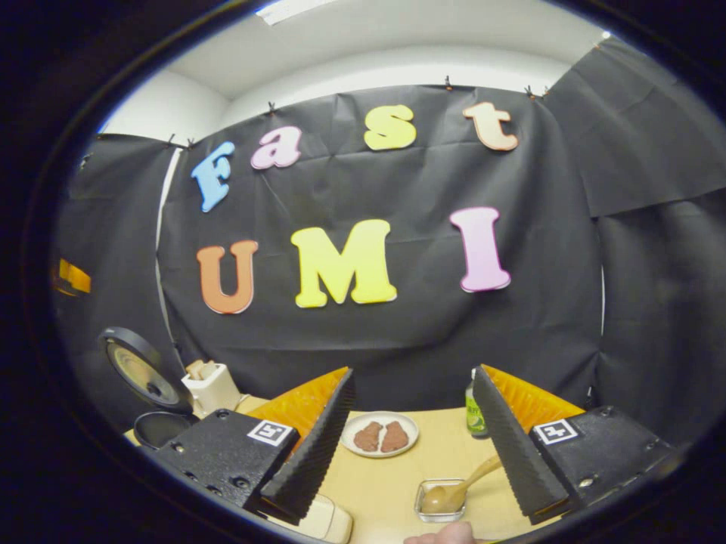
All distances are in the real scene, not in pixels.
spatial distance point <420, 296> to point <252, 364> = 71 centimetres.
point <211, 229> / point <408, 294> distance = 86 centimetres.
depth at point <280, 318> = 81 centimetres.
camera range to point <491, 357> = 66 centimetres.
point <252, 364> distance to camera = 82 centimetres.
